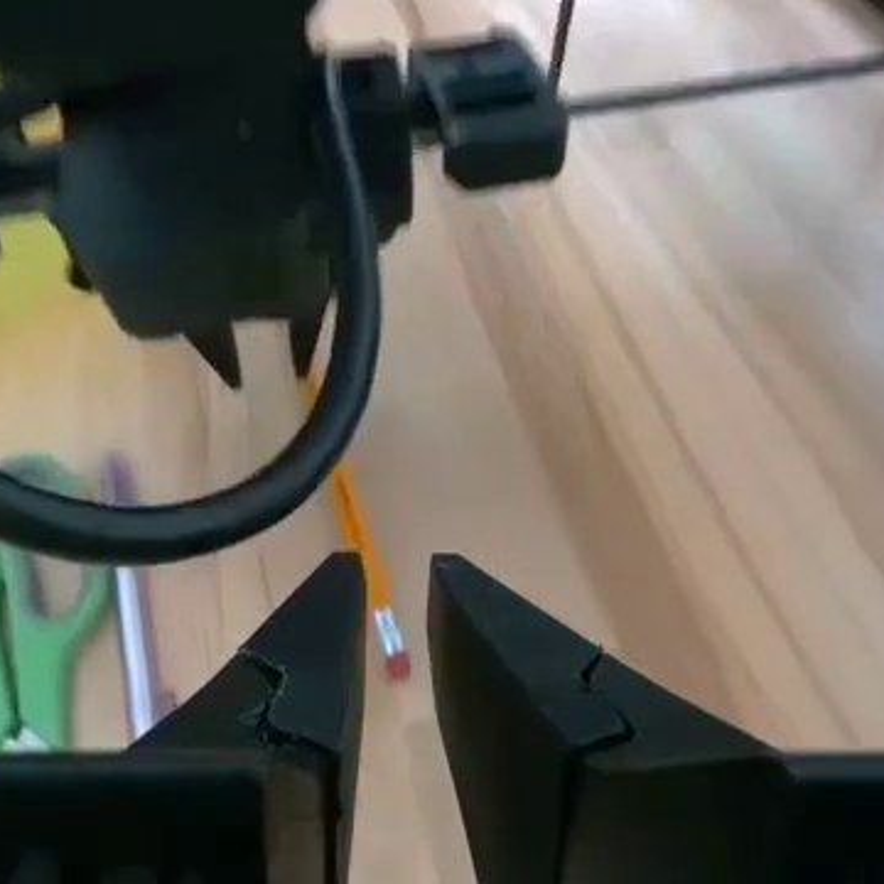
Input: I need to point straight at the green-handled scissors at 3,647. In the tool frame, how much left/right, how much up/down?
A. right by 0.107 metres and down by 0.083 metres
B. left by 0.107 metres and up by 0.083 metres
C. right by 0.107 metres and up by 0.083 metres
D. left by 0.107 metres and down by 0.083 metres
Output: D. left by 0.107 metres and down by 0.083 metres
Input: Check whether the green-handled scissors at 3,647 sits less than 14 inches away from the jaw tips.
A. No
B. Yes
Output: B. Yes
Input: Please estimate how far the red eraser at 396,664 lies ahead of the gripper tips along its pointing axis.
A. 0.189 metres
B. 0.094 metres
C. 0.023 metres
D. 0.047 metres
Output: B. 0.094 metres
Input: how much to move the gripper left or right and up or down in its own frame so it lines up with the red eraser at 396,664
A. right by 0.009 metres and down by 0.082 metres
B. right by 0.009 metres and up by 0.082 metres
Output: A. right by 0.009 metres and down by 0.082 metres
